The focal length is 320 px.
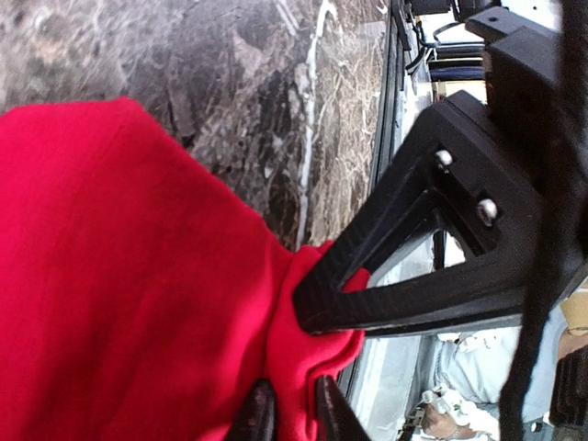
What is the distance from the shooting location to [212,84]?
0.074m

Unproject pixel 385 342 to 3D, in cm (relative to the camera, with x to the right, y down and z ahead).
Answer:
(8.6, 10.5, 25.3)

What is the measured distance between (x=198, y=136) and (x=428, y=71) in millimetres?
743

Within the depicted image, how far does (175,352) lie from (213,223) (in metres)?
0.030

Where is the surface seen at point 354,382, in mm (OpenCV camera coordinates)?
(47, 110, 195)

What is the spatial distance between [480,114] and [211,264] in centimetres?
8.5

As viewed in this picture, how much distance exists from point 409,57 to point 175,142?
423mm

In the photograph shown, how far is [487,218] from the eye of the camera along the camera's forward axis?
2.63 inches

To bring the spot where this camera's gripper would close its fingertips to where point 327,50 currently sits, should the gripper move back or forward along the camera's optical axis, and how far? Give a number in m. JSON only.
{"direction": "forward", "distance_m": 0.046}

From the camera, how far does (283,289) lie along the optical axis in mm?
95

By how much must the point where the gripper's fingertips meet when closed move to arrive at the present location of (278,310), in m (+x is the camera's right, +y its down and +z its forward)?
(-0.004, -0.025, 0.001)

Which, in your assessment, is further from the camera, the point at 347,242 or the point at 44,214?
the point at 347,242

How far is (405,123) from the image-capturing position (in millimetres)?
298

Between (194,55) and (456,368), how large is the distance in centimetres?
99.1

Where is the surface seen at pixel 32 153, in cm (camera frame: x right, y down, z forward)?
(-3.8, -1.0, 3.6)

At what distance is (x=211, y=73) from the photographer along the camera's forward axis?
73 mm

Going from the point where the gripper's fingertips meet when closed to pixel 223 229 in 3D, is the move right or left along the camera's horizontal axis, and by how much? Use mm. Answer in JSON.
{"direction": "left", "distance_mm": 17}

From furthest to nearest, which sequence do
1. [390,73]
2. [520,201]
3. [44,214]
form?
1. [390,73]
2. [520,201]
3. [44,214]

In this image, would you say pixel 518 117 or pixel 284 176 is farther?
pixel 284 176

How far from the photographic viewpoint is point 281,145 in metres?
0.104

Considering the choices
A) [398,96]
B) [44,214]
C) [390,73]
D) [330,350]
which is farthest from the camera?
[398,96]

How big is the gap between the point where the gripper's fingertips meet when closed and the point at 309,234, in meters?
0.058

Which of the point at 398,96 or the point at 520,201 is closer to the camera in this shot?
the point at 520,201

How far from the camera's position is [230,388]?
0.244ft

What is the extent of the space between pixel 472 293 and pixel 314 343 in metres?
0.046

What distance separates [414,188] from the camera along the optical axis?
88 millimetres

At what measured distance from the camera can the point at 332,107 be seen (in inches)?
5.52
